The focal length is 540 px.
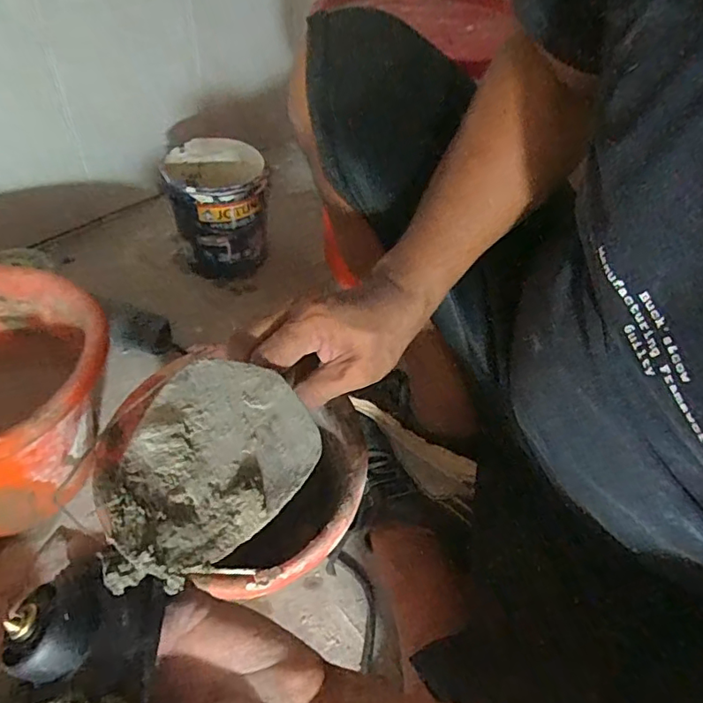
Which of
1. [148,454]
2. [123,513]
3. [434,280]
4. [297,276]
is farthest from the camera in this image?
[297,276]

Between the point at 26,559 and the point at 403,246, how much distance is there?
0.517 meters

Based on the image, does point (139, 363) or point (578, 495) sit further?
point (139, 363)

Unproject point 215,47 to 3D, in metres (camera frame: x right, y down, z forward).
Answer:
(-0.267, -0.599, 1.070)

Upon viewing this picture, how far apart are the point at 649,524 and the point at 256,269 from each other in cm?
74.8

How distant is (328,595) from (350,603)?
0.024m

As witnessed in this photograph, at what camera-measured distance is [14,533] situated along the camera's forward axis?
0.584 metres

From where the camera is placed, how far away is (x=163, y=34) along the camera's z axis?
973 mm

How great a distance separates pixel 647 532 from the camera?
1.016ft

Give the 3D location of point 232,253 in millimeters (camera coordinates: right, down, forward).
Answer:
(-195, -160, 891)

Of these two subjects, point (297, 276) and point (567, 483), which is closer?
point (567, 483)

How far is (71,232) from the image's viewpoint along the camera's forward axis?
0.918 meters

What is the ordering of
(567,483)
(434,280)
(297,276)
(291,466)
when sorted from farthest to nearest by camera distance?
(297,276), (434,280), (567,483), (291,466)

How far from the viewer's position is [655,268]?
0.245 meters

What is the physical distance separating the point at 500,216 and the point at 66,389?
404 millimetres

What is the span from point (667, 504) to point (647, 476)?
0.017 meters

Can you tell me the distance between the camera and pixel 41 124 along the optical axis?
923 mm

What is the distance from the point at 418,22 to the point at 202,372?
64.1 cm

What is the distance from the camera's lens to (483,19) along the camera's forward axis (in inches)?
28.49

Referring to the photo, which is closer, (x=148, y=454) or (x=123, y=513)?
(x=123, y=513)

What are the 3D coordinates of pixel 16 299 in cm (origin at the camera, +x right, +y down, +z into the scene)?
(-37.8, -5.8, 61.2)

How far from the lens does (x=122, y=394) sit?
0.750 m

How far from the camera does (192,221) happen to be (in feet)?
2.732
